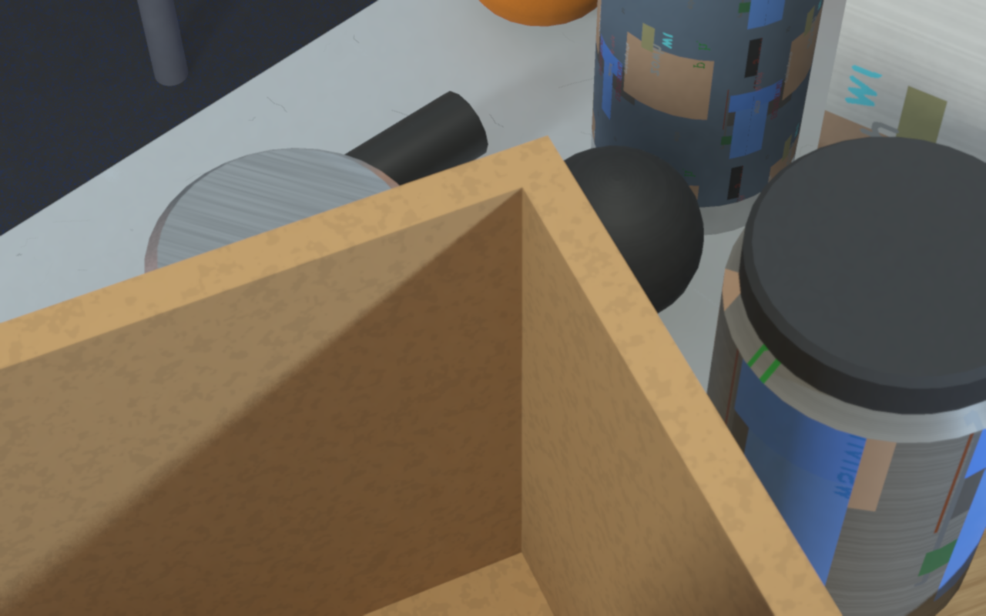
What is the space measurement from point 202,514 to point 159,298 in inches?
3.27

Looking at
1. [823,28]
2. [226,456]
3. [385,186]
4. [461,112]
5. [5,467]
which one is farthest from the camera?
[823,28]

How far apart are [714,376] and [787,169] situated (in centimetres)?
5.9

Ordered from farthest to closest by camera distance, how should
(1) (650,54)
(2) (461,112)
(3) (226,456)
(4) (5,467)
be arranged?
1. (2) (461,112)
2. (1) (650,54)
3. (3) (226,456)
4. (4) (5,467)

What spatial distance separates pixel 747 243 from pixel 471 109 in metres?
0.195

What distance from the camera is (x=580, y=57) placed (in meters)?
0.669

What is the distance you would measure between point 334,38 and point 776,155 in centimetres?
17.4

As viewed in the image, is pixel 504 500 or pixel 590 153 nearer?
pixel 504 500

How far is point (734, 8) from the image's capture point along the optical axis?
0.535 m

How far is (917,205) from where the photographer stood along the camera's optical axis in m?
0.452

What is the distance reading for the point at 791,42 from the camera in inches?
21.95

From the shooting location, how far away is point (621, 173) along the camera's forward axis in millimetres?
562

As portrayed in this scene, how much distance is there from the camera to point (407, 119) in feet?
2.036

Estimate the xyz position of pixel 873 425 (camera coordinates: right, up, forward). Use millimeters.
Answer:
(89, -28, 435)

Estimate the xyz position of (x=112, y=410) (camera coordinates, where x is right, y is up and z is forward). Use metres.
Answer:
(-0.084, -0.022, 0.409)

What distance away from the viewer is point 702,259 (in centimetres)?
61.5

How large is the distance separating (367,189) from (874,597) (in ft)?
0.572

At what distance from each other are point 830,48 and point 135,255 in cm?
25.8

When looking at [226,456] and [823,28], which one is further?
[823,28]

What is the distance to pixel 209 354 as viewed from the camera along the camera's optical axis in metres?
0.408

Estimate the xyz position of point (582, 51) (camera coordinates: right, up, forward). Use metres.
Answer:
(0.032, 0.093, 0.671)

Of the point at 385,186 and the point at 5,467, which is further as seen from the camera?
the point at 385,186

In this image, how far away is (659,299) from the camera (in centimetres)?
57.0
